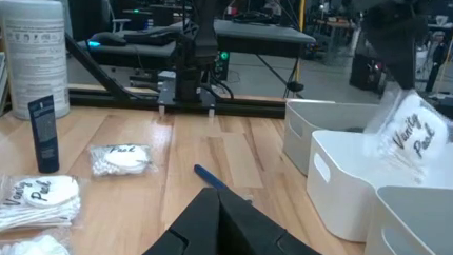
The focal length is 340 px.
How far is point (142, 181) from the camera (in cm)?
45.5
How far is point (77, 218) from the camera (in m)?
0.371
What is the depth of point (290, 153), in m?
0.553
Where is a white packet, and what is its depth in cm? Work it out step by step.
Position in the image: (410, 131)
Endpoints: (375, 114), (443, 151)
Apparent size = sqrt((443 - 375)^2 + (151 - 114)^2) = 77 px
True size: about 8.6 cm
Depth = focal length * true size / apparent size = 340 * 8.6 / 77 = 38.0 cm
